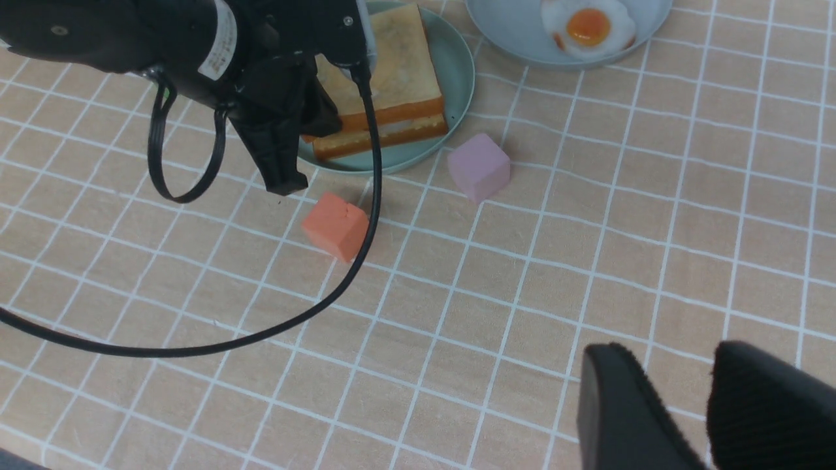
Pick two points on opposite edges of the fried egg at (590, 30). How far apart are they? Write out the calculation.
True span ≈ 7.7 cm
Opposite edges: (546, 30), (635, 30)
Span in pixels = 635 - 546 = 89 px
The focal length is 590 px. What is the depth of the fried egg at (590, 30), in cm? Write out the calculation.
Depth = focal length × true span / span in pixels = 590 × 7.7 / 89 = 51.0 cm
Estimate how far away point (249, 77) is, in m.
0.340
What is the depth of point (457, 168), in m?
0.456
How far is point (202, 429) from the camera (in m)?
0.420
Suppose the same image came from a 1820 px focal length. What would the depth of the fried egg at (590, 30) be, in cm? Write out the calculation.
Depth = focal length × true span / span in pixels = 1820 × 7.7 / 89 = 157.5 cm
